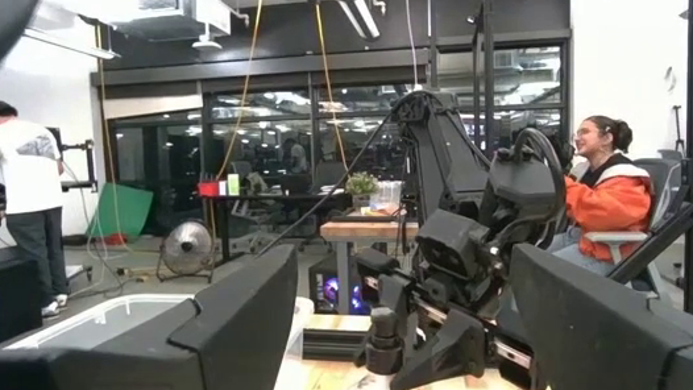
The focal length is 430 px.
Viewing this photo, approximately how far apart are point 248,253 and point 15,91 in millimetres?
2768

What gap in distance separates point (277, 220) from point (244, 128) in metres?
1.144

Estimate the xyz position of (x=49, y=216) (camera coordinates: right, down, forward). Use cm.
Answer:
(-213.7, 15.6, 316.0)

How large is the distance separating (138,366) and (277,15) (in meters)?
5.080

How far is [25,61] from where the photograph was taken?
443.2 centimetres

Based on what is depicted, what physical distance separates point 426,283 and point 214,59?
5.022 m

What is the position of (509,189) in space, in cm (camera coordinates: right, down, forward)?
(14.2, -0.5, 36.4)

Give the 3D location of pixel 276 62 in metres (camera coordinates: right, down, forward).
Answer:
(-0.767, -1.453, 4.713)

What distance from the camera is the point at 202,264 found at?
12.234 feet

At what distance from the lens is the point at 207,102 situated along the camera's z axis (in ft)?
16.415

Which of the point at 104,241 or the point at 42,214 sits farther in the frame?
the point at 104,241

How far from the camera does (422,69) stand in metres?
4.296

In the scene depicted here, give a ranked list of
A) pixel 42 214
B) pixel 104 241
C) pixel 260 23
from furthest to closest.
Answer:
1. pixel 104 241
2. pixel 260 23
3. pixel 42 214

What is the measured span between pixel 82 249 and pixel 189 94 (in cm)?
212.4

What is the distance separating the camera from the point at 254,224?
4.703m

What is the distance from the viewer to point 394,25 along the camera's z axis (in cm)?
430.8

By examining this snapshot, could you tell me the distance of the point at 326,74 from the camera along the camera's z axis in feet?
15.120

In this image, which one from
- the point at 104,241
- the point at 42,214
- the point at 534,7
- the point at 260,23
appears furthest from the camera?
the point at 104,241

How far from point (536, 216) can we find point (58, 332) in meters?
0.482

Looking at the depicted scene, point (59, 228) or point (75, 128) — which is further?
point (75, 128)

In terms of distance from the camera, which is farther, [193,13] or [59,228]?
[193,13]

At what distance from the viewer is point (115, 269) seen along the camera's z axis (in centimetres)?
417.4

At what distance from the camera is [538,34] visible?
3812 millimetres
